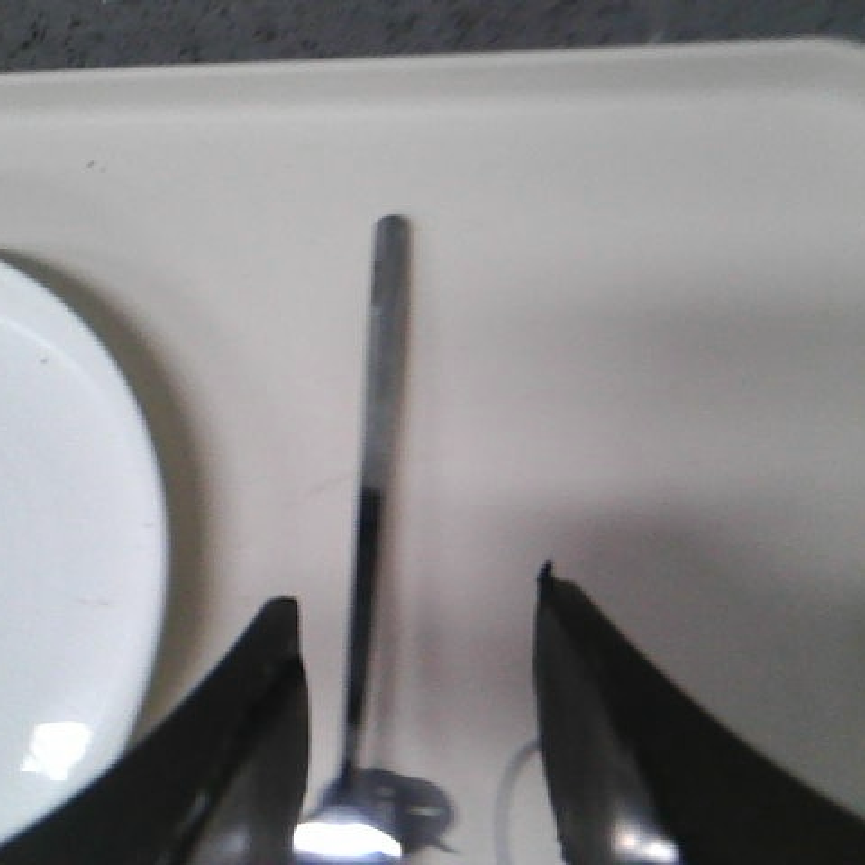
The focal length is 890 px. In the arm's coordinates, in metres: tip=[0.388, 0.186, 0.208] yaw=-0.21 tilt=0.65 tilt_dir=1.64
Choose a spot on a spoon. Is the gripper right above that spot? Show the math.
Spoon: pixel (345, 833)
Where the gripper would land: (508, 653)
Error right in the picture ~ -0.038 m
Error up in the picture ~ -0.038 m
Picture right, in the arm's axes = (cos(yaw), sin(yaw)) = (cos(-0.21), sin(-0.21)) = (0.978, -0.208)
Picture up, in the arm's axes = (-sin(yaw), cos(yaw)) = (0.208, 0.978)
Move = error right * picture right + error up * picture up = -0.038 * (0.978, -0.208) + (-0.038) * (0.208, 0.978) = (-0.045, -0.029) m
Target = tip + move = (0.388, 0.186) + (-0.045, -0.029) = (0.343, 0.157) m
Distance to move = sqrt((-0.045)**2 + (-0.029)**2) = 0.054 m
Lined up (within 0.02 m)? 0.054 >= 0.02, so no
